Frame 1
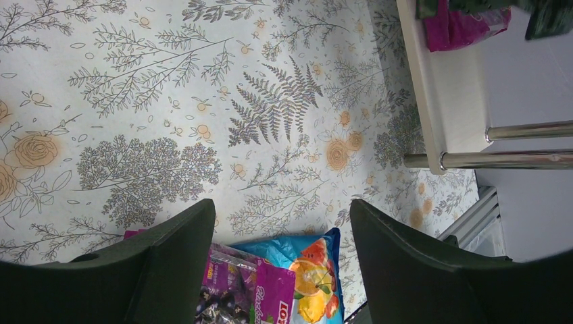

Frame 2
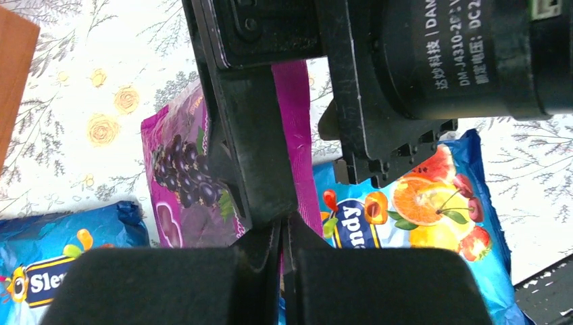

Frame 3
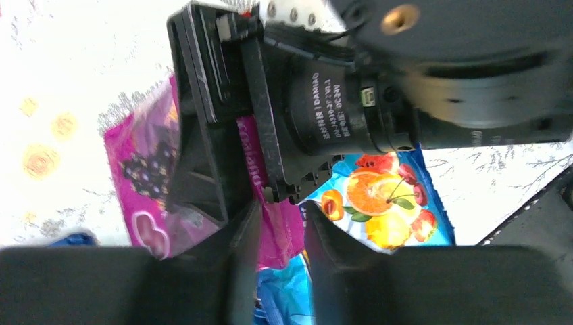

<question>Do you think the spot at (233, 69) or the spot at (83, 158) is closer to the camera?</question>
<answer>spot at (233, 69)</answer>
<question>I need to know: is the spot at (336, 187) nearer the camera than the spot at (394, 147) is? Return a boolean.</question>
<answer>False</answer>
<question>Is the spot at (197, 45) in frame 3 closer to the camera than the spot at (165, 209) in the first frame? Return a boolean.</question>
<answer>True</answer>
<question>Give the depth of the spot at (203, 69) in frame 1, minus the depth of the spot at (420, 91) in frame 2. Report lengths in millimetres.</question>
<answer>231</answer>
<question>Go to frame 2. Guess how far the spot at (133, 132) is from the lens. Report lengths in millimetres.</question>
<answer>292</answer>
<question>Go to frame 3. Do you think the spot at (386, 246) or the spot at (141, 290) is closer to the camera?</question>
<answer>spot at (141, 290)</answer>
